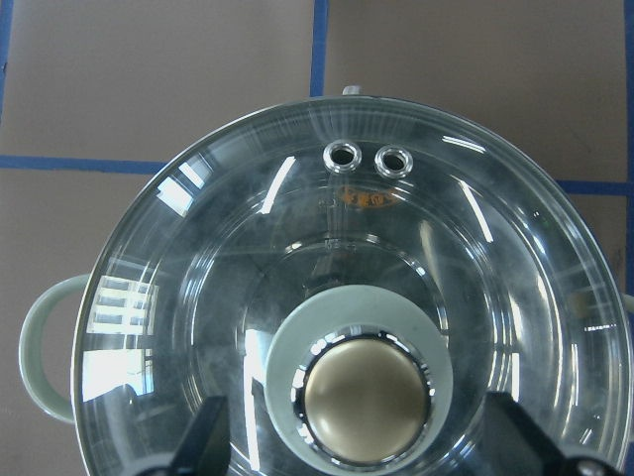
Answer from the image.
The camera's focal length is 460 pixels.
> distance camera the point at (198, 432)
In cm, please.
12
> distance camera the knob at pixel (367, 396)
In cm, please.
14
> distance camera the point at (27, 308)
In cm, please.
34
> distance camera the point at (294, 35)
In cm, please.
35
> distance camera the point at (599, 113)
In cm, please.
34
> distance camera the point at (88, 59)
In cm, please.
35
